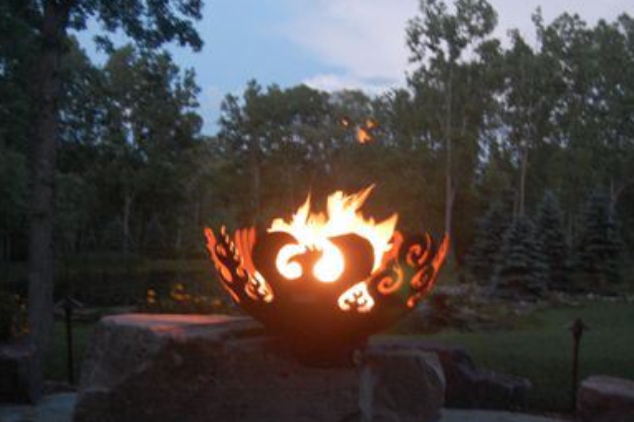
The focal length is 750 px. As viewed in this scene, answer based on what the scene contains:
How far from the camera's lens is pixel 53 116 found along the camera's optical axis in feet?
32.0

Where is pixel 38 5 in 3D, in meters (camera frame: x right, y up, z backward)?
(-3.81, 2.81, -10.84)

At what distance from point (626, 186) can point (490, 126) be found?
8.83 meters

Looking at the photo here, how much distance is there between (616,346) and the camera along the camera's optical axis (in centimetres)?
1271

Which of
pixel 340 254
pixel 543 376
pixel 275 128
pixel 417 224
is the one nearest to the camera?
pixel 340 254

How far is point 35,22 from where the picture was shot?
10472mm

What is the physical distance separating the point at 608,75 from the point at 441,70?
10.4 meters

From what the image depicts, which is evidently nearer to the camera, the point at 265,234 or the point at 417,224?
the point at 265,234

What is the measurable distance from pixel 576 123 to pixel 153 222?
3222 cm

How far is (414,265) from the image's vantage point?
5086 millimetres

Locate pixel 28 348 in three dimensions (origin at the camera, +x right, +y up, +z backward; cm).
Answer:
(-278, -134, -740)

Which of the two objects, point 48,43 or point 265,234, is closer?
point 265,234

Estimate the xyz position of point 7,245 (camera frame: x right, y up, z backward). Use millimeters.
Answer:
(-18664, -2160, -46713)

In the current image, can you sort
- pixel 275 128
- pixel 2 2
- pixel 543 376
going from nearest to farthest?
pixel 543 376 < pixel 2 2 < pixel 275 128

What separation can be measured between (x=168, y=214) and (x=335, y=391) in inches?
1934

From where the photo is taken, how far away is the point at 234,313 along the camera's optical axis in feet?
37.6

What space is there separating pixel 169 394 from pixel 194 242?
65874mm

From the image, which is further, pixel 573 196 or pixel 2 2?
pixel 573 196

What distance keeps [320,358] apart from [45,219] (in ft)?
18.9

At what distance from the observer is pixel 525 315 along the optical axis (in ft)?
62.4

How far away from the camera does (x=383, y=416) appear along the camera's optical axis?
522 centimetres

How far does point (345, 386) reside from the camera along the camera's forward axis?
505 cm

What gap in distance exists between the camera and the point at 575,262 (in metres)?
27.3
